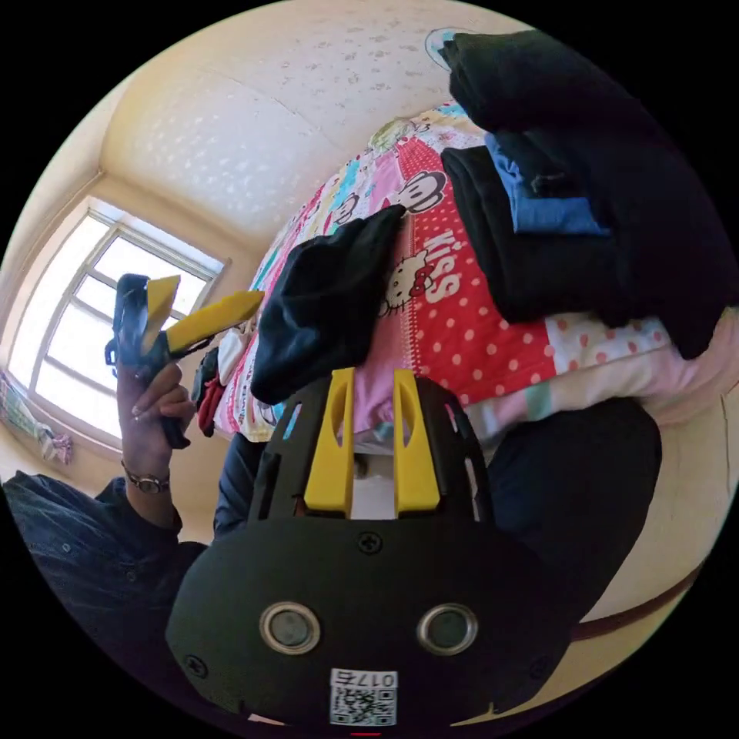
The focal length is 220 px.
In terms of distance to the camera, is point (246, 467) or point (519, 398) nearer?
point (519, 398)

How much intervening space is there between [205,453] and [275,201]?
6.564 ft

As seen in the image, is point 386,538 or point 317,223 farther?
point 317,223

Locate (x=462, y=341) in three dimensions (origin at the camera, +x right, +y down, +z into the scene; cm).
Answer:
(7.6, -2.7, 16.1)

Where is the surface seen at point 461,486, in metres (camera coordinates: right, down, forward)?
(0.031, 0.036, 0.061)

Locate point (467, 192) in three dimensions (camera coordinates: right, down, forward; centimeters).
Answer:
(9.6, -17.4, 14.8)

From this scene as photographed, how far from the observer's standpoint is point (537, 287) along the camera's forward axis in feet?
0.34

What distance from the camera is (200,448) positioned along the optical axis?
1.25 m

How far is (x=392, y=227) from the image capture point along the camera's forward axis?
26.5 centimetres

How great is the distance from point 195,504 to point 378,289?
1881 mm

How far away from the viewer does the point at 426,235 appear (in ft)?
0.77

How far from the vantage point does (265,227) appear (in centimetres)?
152.1

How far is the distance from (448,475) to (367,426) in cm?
15.9

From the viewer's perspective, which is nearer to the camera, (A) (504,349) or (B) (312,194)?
(A) (504,349)

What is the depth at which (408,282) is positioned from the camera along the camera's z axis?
0.22 m

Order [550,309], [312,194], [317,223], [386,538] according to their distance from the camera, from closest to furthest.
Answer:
1. [386,538]
2. [550,309]
3. [317,223]
4. [312,194]

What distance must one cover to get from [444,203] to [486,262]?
20.5 cm

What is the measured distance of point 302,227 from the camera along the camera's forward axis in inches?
36.12

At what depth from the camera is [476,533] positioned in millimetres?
44

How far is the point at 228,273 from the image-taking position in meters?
1.56

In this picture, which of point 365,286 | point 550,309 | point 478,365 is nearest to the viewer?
point 550,309

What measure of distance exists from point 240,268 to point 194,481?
1.82 metres

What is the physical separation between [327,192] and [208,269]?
141.7cm
